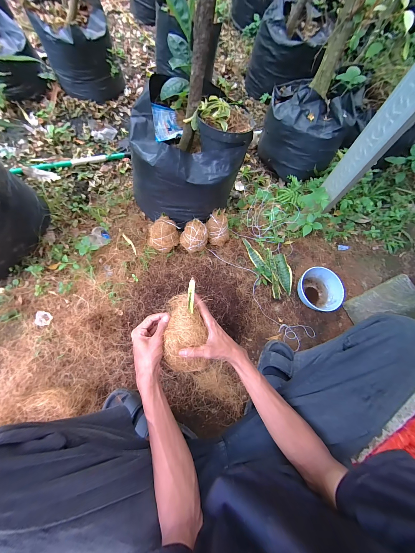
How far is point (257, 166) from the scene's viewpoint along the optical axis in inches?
38.88

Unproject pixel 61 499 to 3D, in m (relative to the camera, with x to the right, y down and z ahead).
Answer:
(-0.176, 0.268, 0.259)

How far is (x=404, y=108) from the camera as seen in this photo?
46.6 cm

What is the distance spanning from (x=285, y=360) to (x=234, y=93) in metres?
1.350

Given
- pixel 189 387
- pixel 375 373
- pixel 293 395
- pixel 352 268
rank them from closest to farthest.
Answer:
pixel 375 373, pixel 293 395, pixel 189 387, pixel 352 268

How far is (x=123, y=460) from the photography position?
0.328m

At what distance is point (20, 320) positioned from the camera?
612mm

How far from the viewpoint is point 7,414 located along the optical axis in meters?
0.468

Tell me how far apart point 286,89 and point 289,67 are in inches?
9.54

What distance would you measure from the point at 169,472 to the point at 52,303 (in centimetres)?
55.7

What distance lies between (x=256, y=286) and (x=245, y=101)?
3.429 ft

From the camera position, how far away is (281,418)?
0.382 m

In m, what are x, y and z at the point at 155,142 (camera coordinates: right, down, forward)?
(-0.149, -0.385, 0.619)

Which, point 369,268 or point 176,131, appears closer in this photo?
point 176,131

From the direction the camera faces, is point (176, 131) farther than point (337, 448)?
Yes

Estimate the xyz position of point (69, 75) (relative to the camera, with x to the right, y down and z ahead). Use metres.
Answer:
(-0.557, -0.812, 0.871)

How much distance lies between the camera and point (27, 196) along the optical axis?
663 millimetres

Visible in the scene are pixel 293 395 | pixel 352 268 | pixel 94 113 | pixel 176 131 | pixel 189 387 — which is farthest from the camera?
pixel 94 113

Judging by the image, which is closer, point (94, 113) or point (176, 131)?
point (176, 131)

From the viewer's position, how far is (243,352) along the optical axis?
1.386 ft

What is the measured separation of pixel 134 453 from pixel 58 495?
0.110 metres

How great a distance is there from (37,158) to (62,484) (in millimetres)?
1042

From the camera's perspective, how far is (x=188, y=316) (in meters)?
0.396
